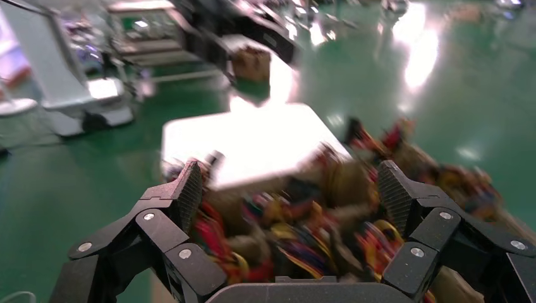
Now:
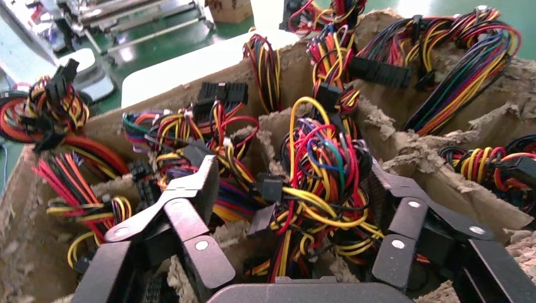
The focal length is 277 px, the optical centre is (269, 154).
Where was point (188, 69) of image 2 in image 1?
[226, 130]
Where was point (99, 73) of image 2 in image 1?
[121, 102]
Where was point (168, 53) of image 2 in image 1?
[187, 96]
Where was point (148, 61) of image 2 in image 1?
[168, 100]
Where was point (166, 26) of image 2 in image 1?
[189, 70]
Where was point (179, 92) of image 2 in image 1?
[271, 181]
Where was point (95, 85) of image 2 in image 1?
[114, 112]
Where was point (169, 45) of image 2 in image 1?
[189, 88]
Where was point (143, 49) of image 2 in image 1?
[163, 85]
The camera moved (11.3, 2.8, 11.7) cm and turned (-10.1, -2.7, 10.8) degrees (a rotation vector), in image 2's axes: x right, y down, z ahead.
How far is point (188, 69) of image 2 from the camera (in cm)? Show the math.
In image 1: (226, 130)
Lens distortion: small
With the camera's turn undone = (226, 130) rotated by (10.1, 2.7, -10.8) degrees = (230, 88)
Shift in x = 230 − 188 = 42 px
Pixels from centre = 230 − 269 = -39 px
Depth = (focal length × move right − pixels from centre × move ahead) / shift = (277 × 11.3 − (-39) × 11.7) / 42 = (3130.1 − (-456.3)) / 42 = 3586.4 / 42 = 85.4 cm
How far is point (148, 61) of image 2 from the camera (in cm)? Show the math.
In image 1: (168, 100)
Lens distortion: small
With the camera's turn undone = (168, 100) rotated by (10.1, 2.7, -10.8) degrees = (165, 68)
Shift in x = 165 − 148 = 17 px
Pixels from centre = 165 − 269 = -104 px
Depth = (focal length × move right − pixels from centre × move ahead) / shift = (277 × 11.3 − (-104) × 11.7) / 17 = (3130.1 − (-1216.8)) / 17 = 4346.9 / 17 = 255.7 cm
